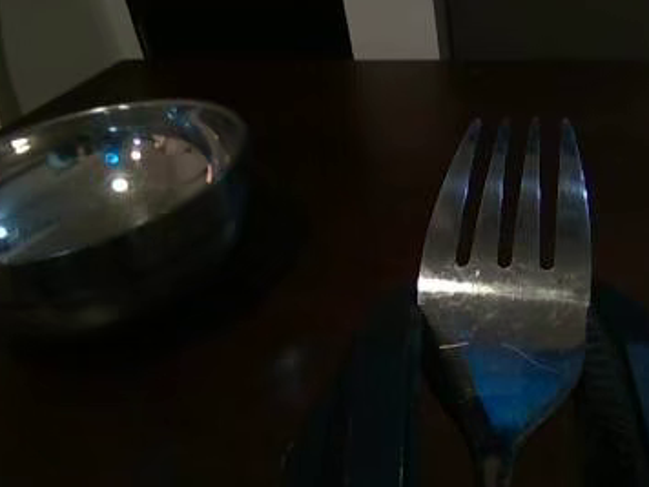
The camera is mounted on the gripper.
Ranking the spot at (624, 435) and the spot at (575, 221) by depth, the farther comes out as the spot at (575, 221).
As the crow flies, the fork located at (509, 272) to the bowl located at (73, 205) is 34.1 cm.
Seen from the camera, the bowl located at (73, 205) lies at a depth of 40.5 cm.
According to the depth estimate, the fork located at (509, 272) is 10.3 cm from the camera.
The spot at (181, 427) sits 29.6 cm from the camera.
